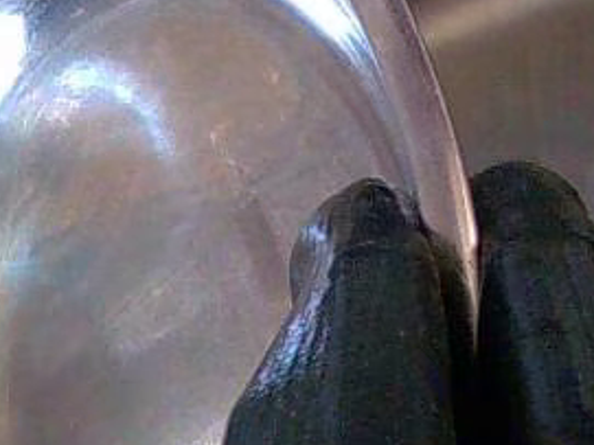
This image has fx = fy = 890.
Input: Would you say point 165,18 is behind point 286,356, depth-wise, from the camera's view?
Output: yes
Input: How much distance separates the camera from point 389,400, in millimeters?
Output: 63 millimeters
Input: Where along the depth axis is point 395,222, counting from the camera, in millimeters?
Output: 81 millimeters
